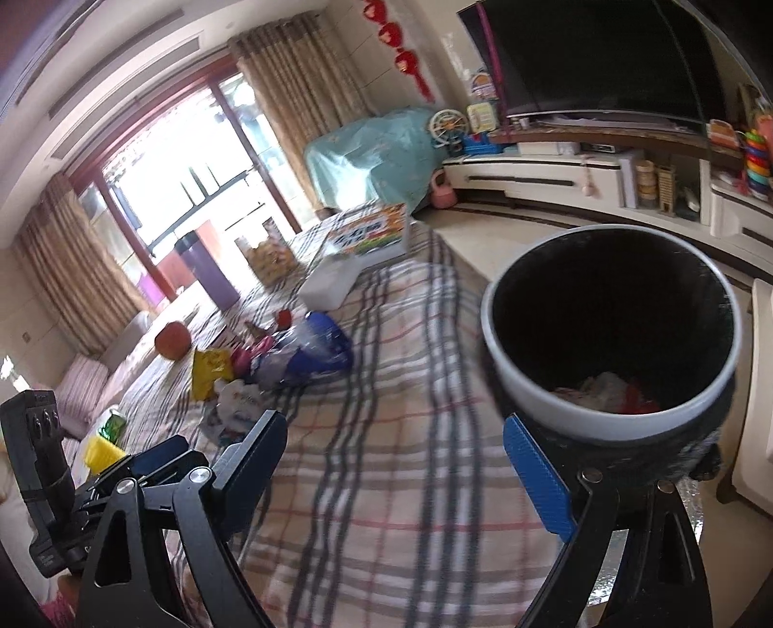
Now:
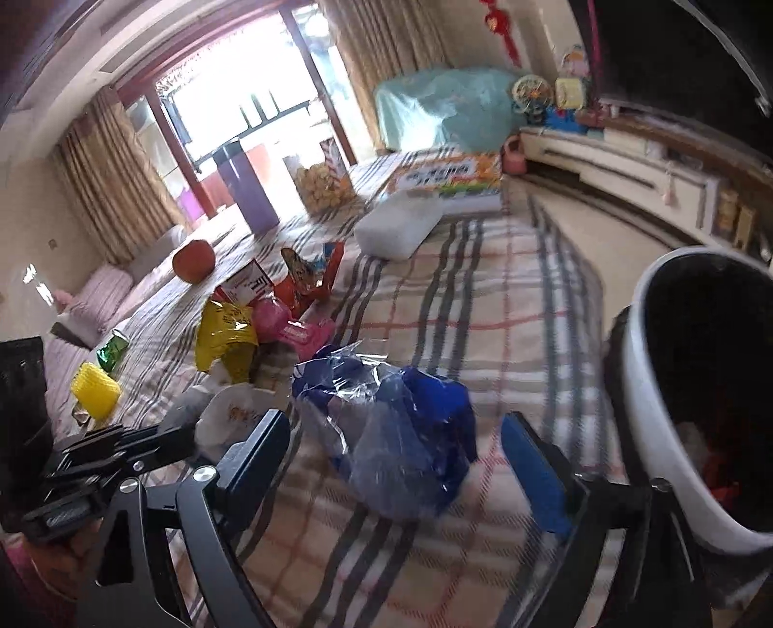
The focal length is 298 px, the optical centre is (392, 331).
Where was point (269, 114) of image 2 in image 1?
[210, 189]
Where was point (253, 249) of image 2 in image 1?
[223, 323]
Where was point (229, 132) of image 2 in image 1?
[175, 212]
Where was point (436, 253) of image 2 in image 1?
[358, 299]
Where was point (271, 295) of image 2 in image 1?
[246, 349]
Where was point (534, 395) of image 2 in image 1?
[422, 371]
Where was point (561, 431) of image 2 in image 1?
[438, 386]
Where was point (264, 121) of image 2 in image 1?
[207, 197]
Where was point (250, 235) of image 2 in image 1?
[217, 311]
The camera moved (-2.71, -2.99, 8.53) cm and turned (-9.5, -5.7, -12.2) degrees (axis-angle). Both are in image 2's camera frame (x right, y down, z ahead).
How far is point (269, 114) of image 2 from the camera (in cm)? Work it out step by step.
Match in image 1: (210, 189)
Lens distortion: too large to triangulate
Depth by eye ≈ 279.2 cm
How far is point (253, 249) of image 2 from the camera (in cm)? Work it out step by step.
Match in image 1: (223, 323)
Lens distortion: too large to triangulate
Depth by eye ≈ 45.2 cm
